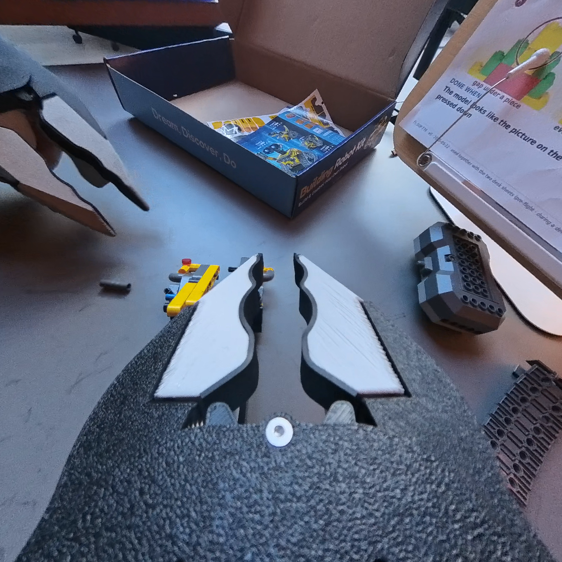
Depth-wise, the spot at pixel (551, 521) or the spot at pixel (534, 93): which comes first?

Should be the spot at pixel (551, 521).

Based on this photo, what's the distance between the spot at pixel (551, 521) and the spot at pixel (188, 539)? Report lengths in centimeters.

Roughly 24.7 centimeters.

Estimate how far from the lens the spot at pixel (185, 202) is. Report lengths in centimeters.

About 27.4 centimeters.

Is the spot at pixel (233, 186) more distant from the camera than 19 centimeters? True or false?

True.

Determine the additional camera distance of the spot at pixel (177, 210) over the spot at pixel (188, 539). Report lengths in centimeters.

Roughly 22.9 centimeters farther from the camera.

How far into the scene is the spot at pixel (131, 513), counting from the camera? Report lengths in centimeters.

4.0 centimeters from the camera.

